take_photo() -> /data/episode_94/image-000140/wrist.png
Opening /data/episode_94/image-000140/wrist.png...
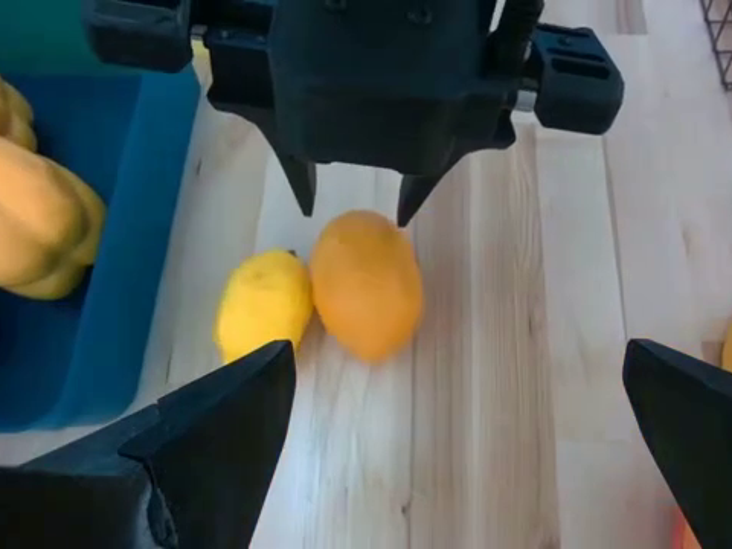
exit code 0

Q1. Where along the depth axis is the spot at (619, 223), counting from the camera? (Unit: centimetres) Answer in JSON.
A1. {"estimate_cm": 29.1}

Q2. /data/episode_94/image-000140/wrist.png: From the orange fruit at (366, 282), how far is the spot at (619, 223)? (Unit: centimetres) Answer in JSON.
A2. {"estimate_cm": 16.9}

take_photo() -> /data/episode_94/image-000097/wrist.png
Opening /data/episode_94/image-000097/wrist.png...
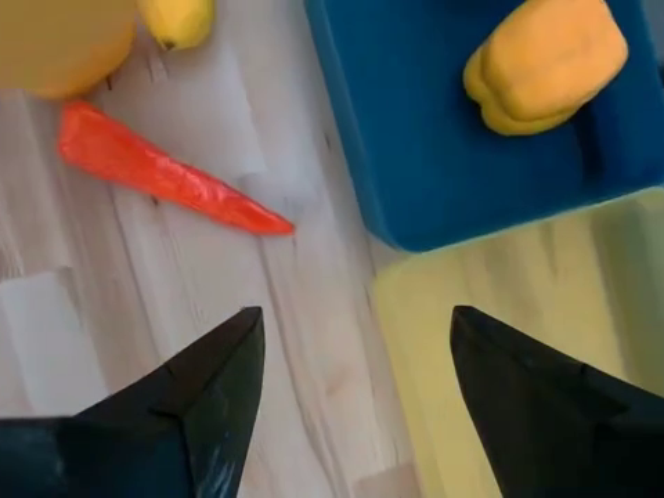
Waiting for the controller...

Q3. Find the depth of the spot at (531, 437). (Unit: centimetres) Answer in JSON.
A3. {"estimate_cm": 7.4}

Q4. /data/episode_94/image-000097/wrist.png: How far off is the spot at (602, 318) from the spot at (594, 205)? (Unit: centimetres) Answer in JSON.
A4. {"estimate_cm": 11.5}

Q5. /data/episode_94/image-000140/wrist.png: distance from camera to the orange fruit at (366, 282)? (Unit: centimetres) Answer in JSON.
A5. {"estimate_cm": 23.7}

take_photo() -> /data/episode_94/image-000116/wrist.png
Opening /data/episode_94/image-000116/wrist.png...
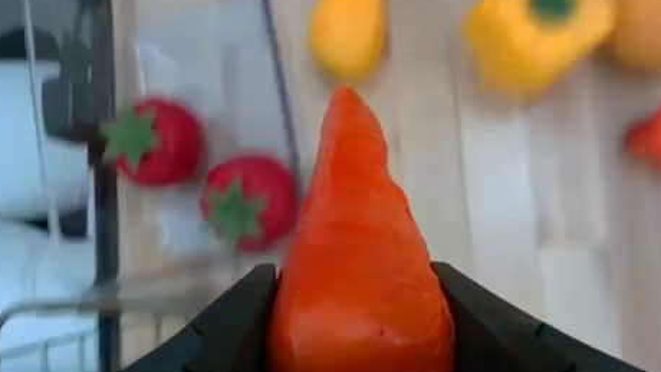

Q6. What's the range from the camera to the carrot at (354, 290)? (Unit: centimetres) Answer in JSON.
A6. {"estimate_cm": 8.6}

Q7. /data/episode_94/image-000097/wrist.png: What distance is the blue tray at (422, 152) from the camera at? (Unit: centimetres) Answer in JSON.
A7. {"estimate_cm": 31.1}

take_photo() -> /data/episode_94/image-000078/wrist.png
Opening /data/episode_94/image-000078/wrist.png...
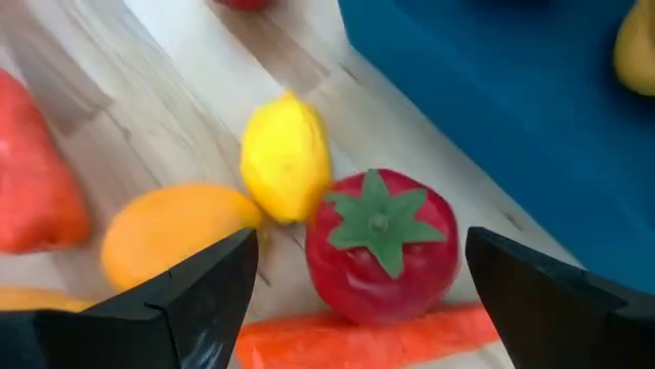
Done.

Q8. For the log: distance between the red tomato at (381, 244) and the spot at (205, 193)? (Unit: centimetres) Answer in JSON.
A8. {"estimate_cm": 8.5}

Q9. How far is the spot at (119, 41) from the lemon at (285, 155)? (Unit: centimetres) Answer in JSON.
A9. {"estimate_cm": 17.8}

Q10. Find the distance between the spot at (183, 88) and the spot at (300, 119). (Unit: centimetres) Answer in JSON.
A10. {"estimate_cm": 10.9}

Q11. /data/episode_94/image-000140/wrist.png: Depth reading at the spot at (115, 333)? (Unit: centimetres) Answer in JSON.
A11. {"estimate_cm": 25.5}

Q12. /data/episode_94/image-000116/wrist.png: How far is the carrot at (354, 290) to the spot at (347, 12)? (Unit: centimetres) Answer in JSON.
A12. {"estimate_cm": 26.3}

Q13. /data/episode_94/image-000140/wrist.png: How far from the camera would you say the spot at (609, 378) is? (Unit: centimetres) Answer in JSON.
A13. {"estimate_cm": 26.0}

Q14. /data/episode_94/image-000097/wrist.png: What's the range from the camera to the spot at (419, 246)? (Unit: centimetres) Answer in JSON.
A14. {"estimate_cm": 24.2}

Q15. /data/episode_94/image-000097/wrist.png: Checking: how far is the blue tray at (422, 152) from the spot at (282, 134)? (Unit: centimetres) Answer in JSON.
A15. {"estimate_cm": 9.6}

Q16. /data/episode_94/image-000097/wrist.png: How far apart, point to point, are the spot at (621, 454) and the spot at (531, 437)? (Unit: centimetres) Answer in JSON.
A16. {"estimate_cm": 2.0}

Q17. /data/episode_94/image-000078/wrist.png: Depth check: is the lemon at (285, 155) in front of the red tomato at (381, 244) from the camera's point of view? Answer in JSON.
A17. {"estimate": false}

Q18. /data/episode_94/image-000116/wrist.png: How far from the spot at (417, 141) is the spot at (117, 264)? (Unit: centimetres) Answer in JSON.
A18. {"estimate_cm": 25.6}

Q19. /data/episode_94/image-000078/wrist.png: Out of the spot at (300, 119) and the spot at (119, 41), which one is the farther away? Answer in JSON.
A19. {"estimate": "spot at (119, 41)"}

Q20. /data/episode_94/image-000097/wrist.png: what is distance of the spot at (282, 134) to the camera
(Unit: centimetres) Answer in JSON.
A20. {"estimate_cm": 29.4}

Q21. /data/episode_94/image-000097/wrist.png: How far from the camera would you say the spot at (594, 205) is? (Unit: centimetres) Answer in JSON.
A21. {"estimate_cm": 25.8}

